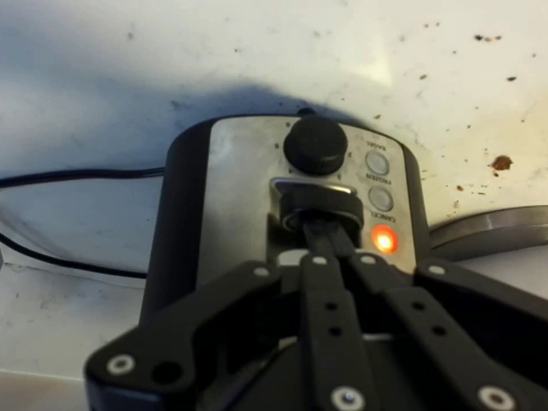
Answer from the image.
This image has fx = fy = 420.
What's the as-the-crow-flies distance from the metal stand @ (524, 228) to the round black knob @ (315, 145)? Tell me briefly.
roughly 20.6 cm
Of point (27, 215) and the orange light @ (384, 240), which one is farther from the camera? Answer in a sentence.
That would be point (27, 215).
What is the true 3D distance from point (53, 84) to the orange light @ (384, 240)? Tell me briefly.
About 18.9 cm.
How far away does the metal stand @ (524, 228) sit from the point where this was shot? Tell me briefly.
31.3 cm from the camera.
distance from camera to the round black knob @ (315, 145)? Answer in a sentence.
The depth is 19.0 cm.
